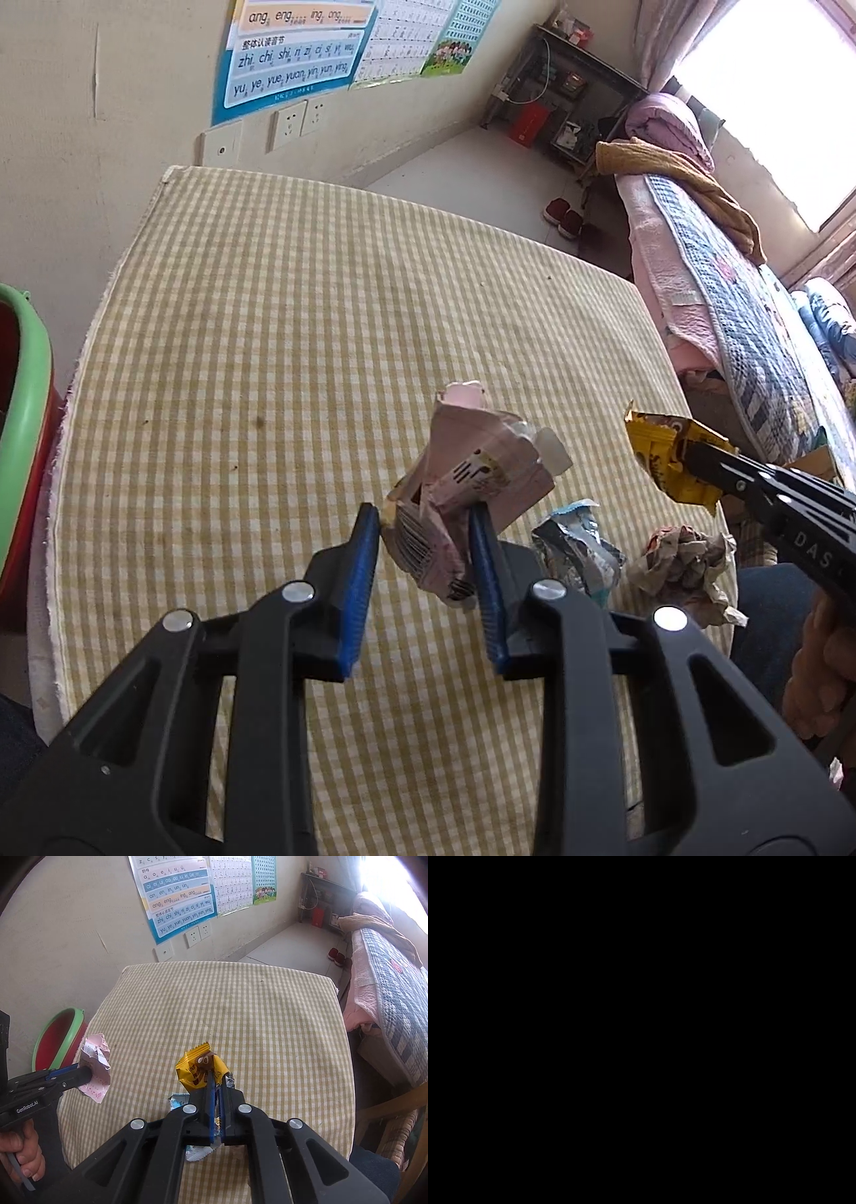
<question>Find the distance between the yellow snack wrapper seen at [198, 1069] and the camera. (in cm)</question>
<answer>Somewhere near 13.0 centimeters.</answer>
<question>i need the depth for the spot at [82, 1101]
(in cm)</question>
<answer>Estimated at 21.6 centimeters.</answer>
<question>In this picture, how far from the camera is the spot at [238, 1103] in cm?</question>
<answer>It's about 8.5 centimeters away.</answer>
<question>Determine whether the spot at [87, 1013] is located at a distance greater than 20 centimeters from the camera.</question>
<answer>Yep.</answer>
